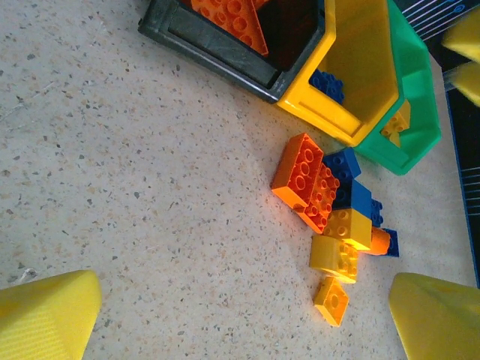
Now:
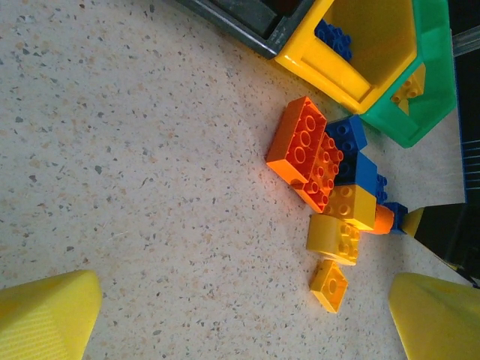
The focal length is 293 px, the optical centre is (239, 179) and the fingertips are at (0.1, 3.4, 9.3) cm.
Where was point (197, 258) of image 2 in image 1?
[213, 270]
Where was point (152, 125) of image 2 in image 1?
[178, 159]
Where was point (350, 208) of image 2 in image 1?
[347, 229]
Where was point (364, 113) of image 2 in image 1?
[356, 146]
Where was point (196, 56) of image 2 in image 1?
[212, 103]
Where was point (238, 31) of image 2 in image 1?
[245, 82]
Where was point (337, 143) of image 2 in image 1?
[334, 172]
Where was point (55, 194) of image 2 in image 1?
[104, 214]
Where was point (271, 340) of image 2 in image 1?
[279, 349]
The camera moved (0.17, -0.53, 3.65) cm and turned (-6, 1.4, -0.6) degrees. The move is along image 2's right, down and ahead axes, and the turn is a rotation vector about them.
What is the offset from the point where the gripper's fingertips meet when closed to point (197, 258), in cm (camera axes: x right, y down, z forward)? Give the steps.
Match in image 1: (213, 270)
Lens distortion: small
With the camera's turn undone = (213, 270) rotated by (6, -1.4, 0.6) degrees = (206, 237)
Disparity in y = 237 − 258 = -21 px
Pixels from centre = 237 − 179 = 58 px
Depth = (focal length × move down − pixels from centre × move ahead) / disparity = (293 × (-0.53) − 58 × 3.65) / (-21) = (-155.29 − 211.7) / (-21) = -366.99 / (-21) = 17.5 cm
Right of the camera = (x − centre x) × depth / focal length = (197 − 239) × 17.5 / 293 = -2.5 cm
Down from the camera = (y − centre y) × depth / focal length = (258 − 179) × 17.5 / 293 = 4.7 cm
From the fingertips = (right, down, depth) − fingertips = (-2.5, 4.7, 17.5) − (0.1, 3.4, 9.3) = (-2.6, 1.3, 8.2) cm
Is that point where the fingertips would close? no
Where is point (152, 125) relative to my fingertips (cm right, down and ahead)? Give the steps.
Match in image 1: (178, 159)
Lens distortion: small
With the camera's turn undone = (178, 159) rotated by (6, -1.4, 0.6) degrees = (170, 127)
Disparity in x = 170 − 152 = 18 px
Pixels from centre = 170 − 239 = -69 px
Depth = (focal length × move right − pixels from centre × move ahead) / disparity = (293 × 0.17 − (-69) × 3.65) / 18 = (49.81 − (-251.85)) / 18 = 301.66 / 18 = 16.8 cm
Right of the camera = (x − centre x) × depth / focal length = (152 − 239) × 16.8 / 293 = -5.0 cm
Down from the camera = (y − centre y) × depth / focal length = (125 − 179) × 16.8 / 293 = -3.1 cm
From the fingertips = (right, down, depth) − fingertips = (-5.0, -3.1, 16.8) − (0.1, 3.4, 9.3) = (-5.1, -6.5, 7.5) cm
Is that point where the fingertips would close? no
